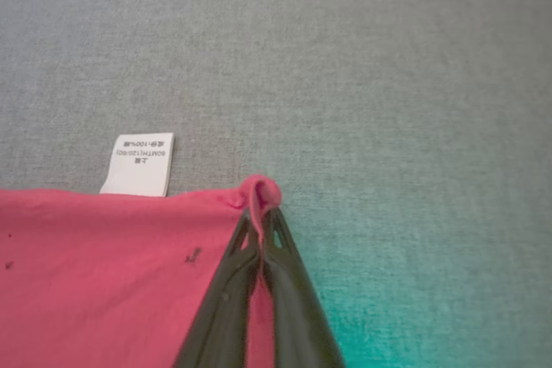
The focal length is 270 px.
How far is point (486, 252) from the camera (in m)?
0.101
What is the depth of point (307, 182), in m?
0.113
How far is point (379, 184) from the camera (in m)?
0.112
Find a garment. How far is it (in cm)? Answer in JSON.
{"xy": [57, 277], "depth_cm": 10.1}
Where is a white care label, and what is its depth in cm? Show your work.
Location: (141, 157)
Endpoints: (110, 161), (170, 165)
Apparent size = sqrt((170 - 110)^2 + (165 - 161)^2) = 60 px
Physical size ≈ 2.7 cm
Depth = focal length * physical size / apparent size = 270 * 2.7 / 60 = 12.2 cm
